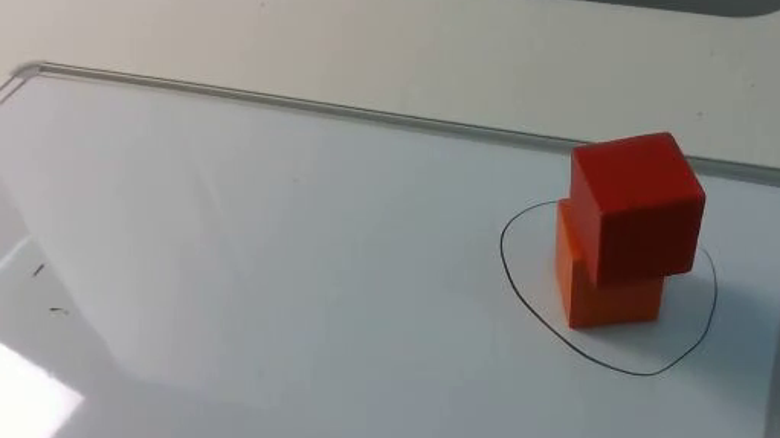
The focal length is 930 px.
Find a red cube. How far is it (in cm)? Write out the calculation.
Location: (635, 193)
Opposite edges: (625, 140), (648, 278)
Apparent size = √((648 − 625)² + (278 − 140)²) = 140 px
Real size ≈ 6.6 cm
Distance from the camera = focal length × real size ÷ apparent size = 930 × 6.6 ÷ 140 = 43.8 cm
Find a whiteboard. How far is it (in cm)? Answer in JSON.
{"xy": [280, 368], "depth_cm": 49.6}
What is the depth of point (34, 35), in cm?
75.5
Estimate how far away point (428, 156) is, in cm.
61.1
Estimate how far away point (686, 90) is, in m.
0.651
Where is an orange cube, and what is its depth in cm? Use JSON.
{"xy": [588, 304], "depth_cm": 48.4}
